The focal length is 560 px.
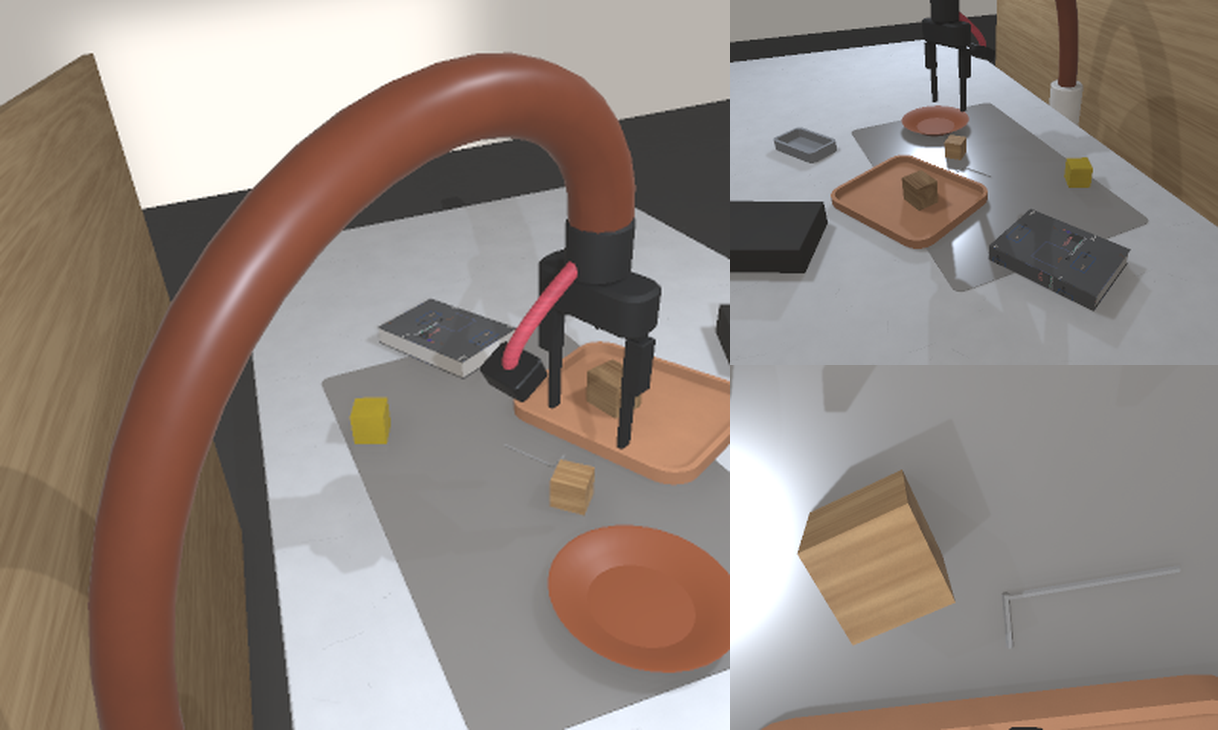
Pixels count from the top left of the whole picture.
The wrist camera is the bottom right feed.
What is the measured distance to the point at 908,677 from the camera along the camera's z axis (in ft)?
0.764

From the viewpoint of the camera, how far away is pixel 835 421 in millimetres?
187

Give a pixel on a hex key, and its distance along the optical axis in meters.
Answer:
(1071,586), 0.224 meters

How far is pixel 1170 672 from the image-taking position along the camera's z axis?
0.253 metres

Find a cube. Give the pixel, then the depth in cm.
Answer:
(875, 560), 16.9 cm

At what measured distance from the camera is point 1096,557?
22.4 cm

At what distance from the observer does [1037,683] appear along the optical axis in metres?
0.244
